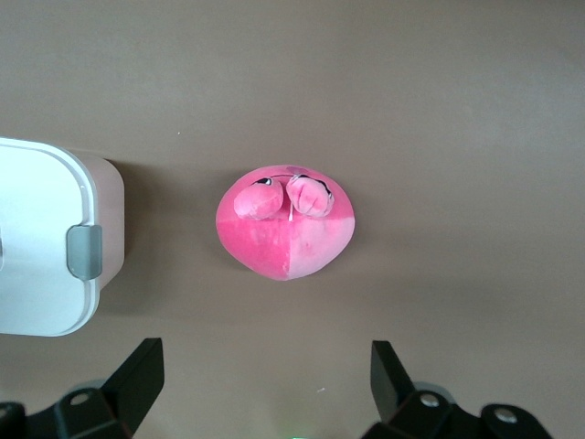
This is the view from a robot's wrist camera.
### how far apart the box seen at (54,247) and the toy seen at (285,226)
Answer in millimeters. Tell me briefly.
The distance is about 269 millimeters.

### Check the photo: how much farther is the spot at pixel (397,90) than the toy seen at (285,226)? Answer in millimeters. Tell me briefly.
By about 107 millimeters.

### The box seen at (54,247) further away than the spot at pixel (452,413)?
Yes

